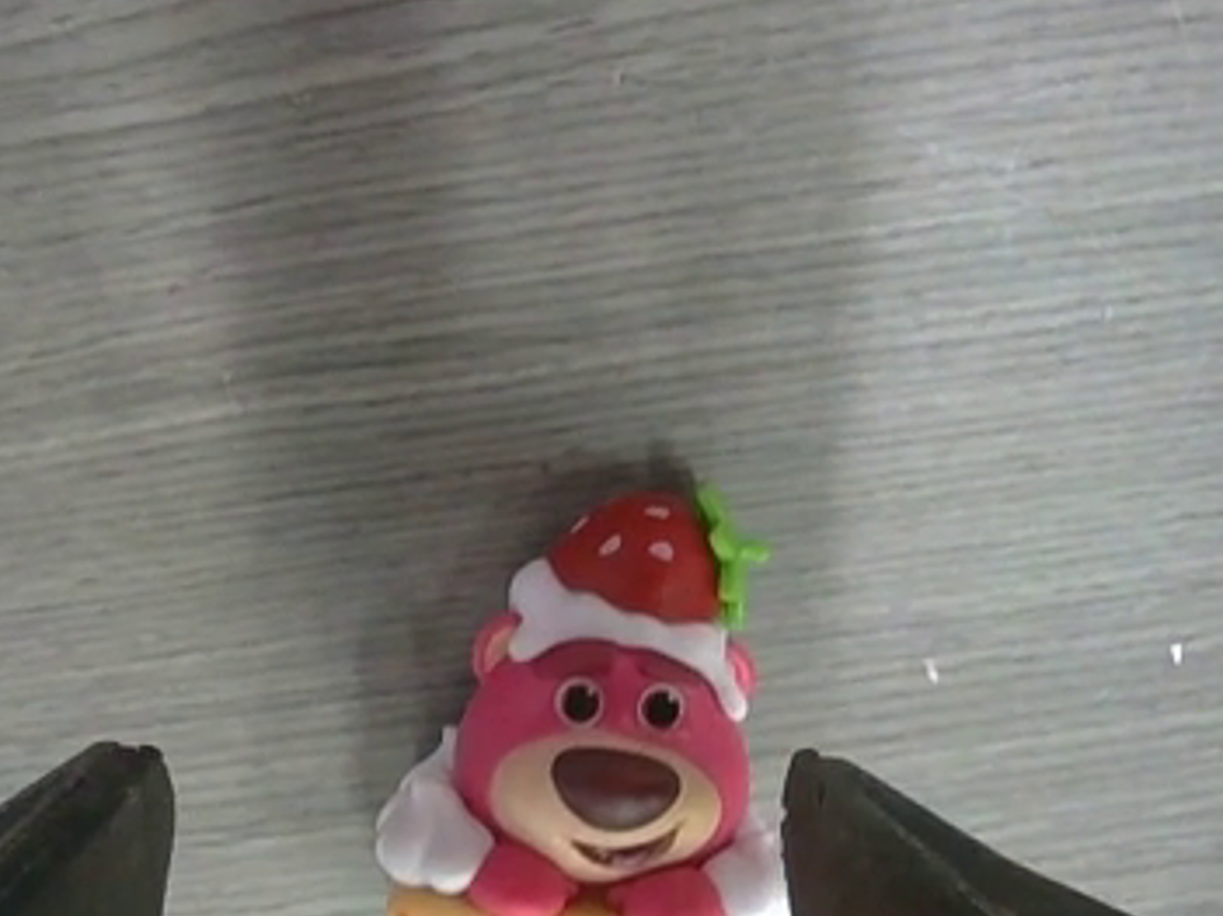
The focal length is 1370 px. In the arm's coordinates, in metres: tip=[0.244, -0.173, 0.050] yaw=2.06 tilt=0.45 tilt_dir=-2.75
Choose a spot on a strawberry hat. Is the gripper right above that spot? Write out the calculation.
Strawberry hat: at (649, 576)
Where the gripper would land: (465, 703)
Error right in the image ≈ 0.022 m
Error up in the image ≈ 0.016 m
Image right, in the arm's axes = (cos(yaw), sin(yaw)) = (cos(2.06), sin(2.06)) = (-0.470, 0.883)
Image up, in the arm's axes = (-sin(yaw), cos(yaw)) = (-0.883, -0.470)
Move = error right × image right + error up × image up = 0.022 × (-0.470, 0.883) + 0.016 × (-0.883, -0.470) = (-0.024, 0.012) m
New position = tip + move = (0.244, -0.173) + (-0.024, 0.012) = (0.220, -0.161) m
Length of the move = √((-0.024)² + 0.012²) = 0.027 m
Lined up (within 0.02 m)? 0.027 ≥ 0.02, so no
